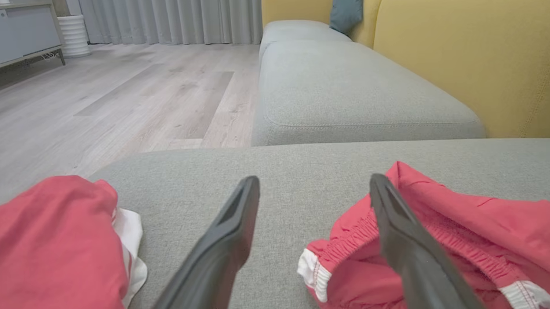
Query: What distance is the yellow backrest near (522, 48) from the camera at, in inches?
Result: 21.9 in
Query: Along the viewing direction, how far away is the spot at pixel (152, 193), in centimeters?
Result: 35.8 cm
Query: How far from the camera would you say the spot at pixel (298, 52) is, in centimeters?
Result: 116.3 cm
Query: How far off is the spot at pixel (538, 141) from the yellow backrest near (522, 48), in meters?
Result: 0.263 m
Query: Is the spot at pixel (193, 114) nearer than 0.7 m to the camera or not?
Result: no
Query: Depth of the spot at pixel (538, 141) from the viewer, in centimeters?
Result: 43.7 cm
